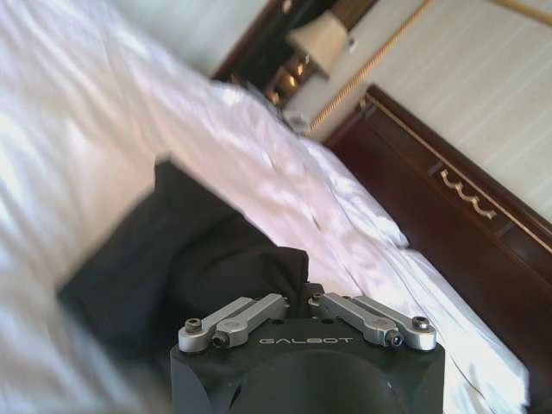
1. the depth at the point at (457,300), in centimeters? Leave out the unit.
144.5
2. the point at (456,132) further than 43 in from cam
Yes
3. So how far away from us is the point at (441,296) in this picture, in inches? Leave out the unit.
50.0
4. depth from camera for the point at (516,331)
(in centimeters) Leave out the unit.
155.4
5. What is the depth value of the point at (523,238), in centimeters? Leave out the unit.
163.3
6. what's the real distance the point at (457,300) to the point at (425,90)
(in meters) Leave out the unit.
1.334
